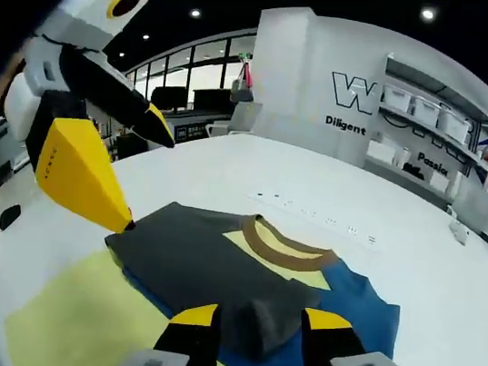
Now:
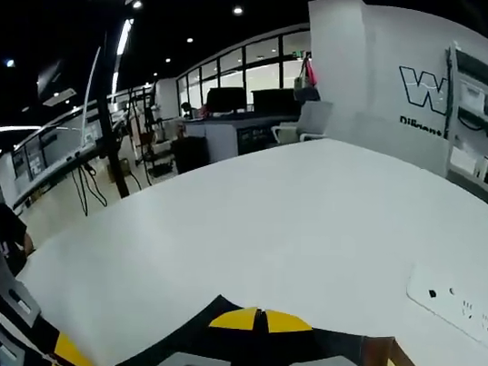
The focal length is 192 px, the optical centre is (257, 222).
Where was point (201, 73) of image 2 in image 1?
[149, 68]
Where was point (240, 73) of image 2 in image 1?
[186, 71]
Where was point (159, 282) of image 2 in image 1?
[126, 195]
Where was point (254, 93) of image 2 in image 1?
[196, 91]
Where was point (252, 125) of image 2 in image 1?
[189, 123]
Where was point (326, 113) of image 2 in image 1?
[255, 113]
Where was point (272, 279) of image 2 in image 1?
[177, 189]
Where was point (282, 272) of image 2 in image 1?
[182, 187]
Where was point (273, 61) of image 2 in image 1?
[219, 61]
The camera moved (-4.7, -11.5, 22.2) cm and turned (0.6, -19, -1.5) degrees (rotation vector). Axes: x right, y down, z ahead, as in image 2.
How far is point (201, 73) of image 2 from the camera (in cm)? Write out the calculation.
In image 1: (149, 68)
Lens distortion: too large to triangulate
Depth ≈ 395.5 cm
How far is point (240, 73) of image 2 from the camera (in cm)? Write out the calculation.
In image 1: (186, 71)
Lens distortion: too large to triangulate
Depth ≈ 321.1 cm
